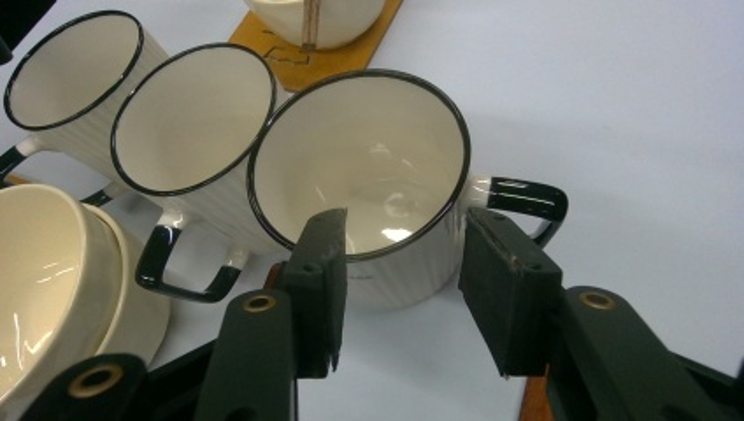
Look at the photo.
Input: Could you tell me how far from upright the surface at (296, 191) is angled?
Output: approximately 2 degrees
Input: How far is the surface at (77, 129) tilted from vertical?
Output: approximately 1 degree
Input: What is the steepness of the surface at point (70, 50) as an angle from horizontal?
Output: approximately 84 degrees
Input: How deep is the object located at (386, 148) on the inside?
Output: approximately 9 centimetres
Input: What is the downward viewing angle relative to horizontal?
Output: approximately 63 degrees
